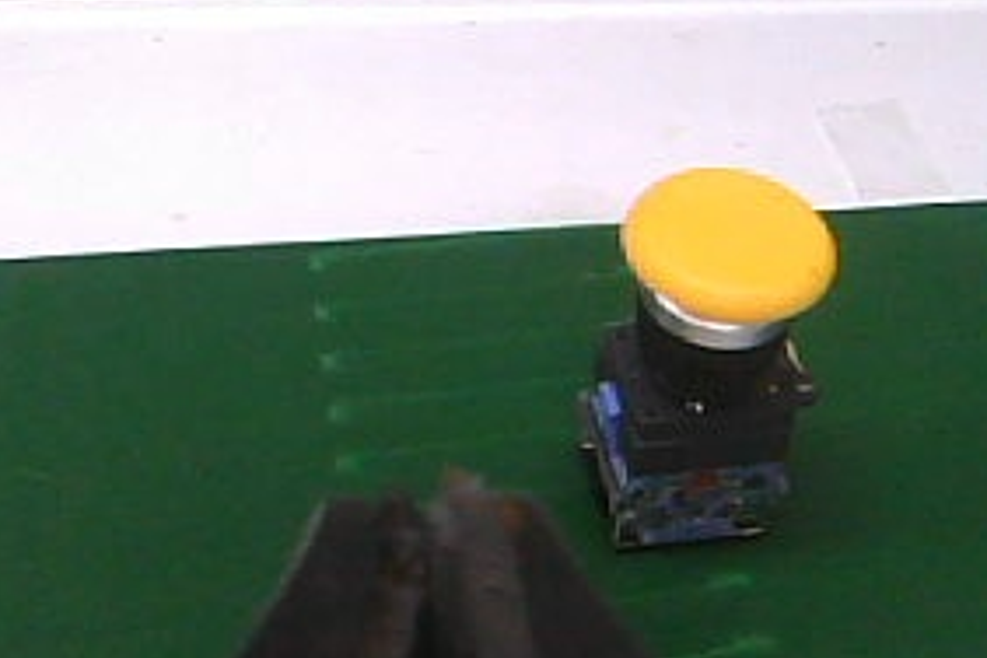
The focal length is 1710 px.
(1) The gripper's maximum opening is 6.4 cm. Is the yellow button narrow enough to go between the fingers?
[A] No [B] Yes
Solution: [B]
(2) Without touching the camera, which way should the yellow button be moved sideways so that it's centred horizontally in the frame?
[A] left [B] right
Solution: [A]
